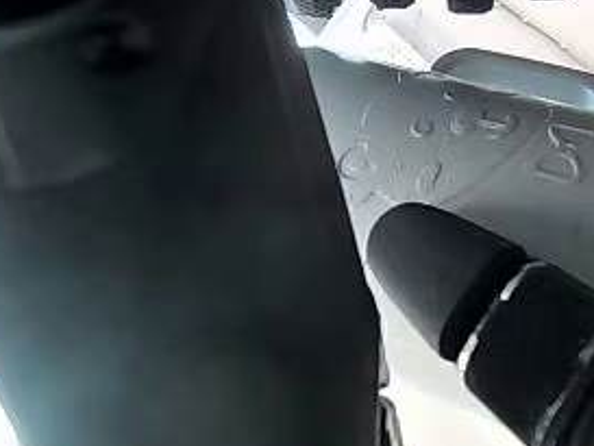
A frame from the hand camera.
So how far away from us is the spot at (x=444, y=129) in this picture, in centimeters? 14 cm
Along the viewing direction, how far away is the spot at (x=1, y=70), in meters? 0.05 m
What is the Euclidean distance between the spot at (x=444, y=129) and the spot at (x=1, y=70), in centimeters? 10 cm
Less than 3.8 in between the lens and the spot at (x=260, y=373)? yes
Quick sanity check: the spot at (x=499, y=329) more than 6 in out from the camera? no
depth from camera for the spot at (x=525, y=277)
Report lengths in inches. 4 in
